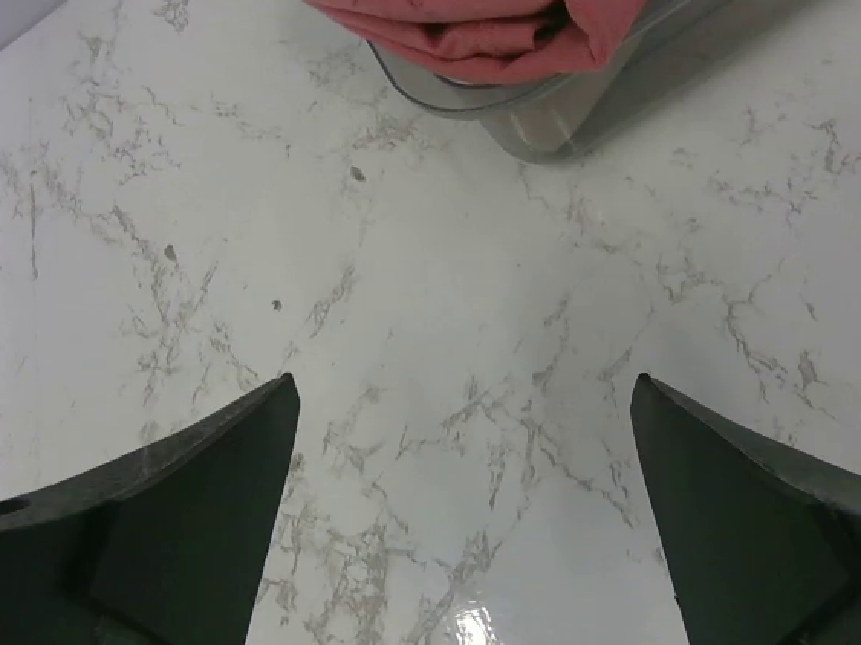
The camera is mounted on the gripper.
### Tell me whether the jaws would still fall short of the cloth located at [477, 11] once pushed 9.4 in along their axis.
no

